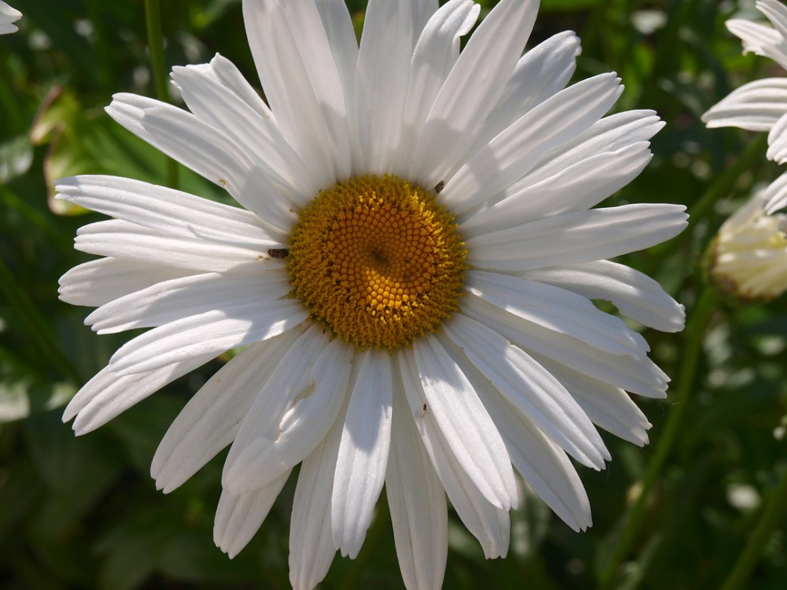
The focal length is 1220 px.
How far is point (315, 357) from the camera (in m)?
0.18
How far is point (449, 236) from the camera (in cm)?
18.3
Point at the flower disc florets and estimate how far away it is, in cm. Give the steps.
Position in the image: (377, 260)
Endpoints: (300, 216), (456, 306)
Size in pixels = sqrt((456 - 300)**2 + (306 - 216)**2) = 180 px
Physical size ~ 2.7 cm
Distance = focal length * physical size / size in pixels = 1220 * 2.7 / 180 = 18.3 cm
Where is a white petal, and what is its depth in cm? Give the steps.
Position in the image: (577, 237)
Endpoints: (468, 256), (685, 217)
Size in pixels = sqrt((685 - 468)**2 + (256 - 217)**2) = 220 px
Physical size ~ 3.1 cm
Distance = focal length * physical size / size in pixels = 1220 * 3.1 / 220 = 17.2 cm
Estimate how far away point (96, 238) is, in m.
0.16
